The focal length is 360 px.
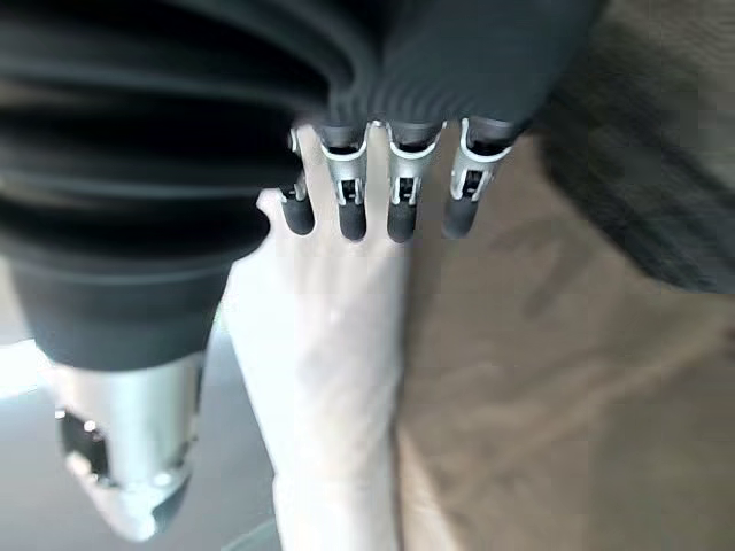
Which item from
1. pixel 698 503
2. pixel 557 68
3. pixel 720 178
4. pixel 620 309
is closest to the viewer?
pixel 557 68

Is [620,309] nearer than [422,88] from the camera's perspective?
No

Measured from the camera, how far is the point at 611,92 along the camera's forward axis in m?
0.50

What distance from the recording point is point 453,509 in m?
0.29

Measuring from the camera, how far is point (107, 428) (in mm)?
86

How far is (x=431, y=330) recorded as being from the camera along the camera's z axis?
1.128 ft

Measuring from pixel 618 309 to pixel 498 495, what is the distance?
0.21 meters

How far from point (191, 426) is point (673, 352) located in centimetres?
41.3

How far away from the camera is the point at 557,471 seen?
29.8 centimetres

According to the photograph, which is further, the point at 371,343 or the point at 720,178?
the point at 720,178

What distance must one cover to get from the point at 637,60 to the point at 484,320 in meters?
0.42

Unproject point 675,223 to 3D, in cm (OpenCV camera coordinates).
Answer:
(44.1, -9.5, 49.1)

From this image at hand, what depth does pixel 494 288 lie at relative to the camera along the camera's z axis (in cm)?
35.9

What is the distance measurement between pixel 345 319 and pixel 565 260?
9.45 inches

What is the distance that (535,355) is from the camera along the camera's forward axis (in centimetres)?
33.5

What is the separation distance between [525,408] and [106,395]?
324 mm

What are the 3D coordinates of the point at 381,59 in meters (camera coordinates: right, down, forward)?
(0.005, -0.040, 0.063)

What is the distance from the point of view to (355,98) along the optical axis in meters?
0.07

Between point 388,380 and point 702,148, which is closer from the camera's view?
point 388,380

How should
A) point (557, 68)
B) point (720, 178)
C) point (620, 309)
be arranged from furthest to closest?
point (720, 178) → point (620, 309) → point (557, 68)

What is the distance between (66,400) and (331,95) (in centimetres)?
8.4

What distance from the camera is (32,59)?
0.136 ft

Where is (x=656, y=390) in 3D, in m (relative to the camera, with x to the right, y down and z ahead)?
(0.271, 0.087, 0.321)
